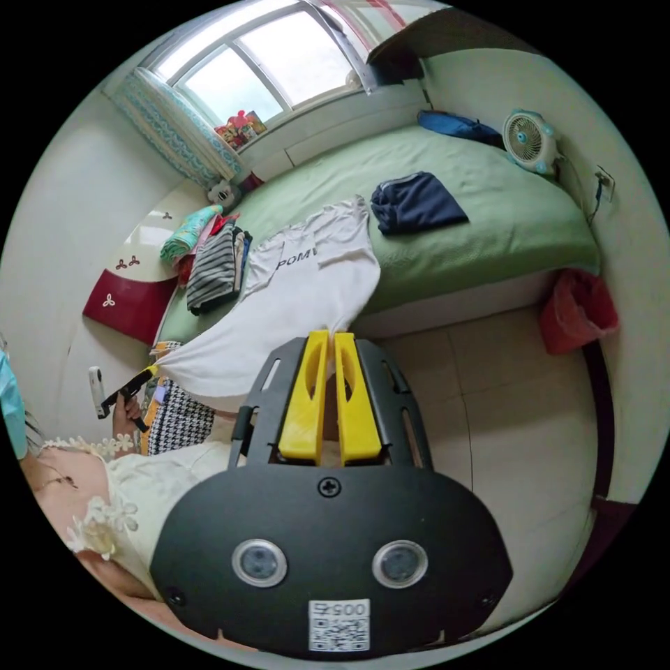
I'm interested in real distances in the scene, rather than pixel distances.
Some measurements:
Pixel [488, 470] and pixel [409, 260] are 78.2 centimeters apart.
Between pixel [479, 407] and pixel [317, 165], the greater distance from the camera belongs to pixel [317, 165].
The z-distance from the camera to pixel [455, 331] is 75.0 centimeters.
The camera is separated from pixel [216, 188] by 127.5 centimeters.
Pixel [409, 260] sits 43.5 centimeters from the camera.
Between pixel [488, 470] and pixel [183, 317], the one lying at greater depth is pixel [183, 317].
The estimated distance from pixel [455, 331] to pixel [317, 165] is 141.3 centimeters.
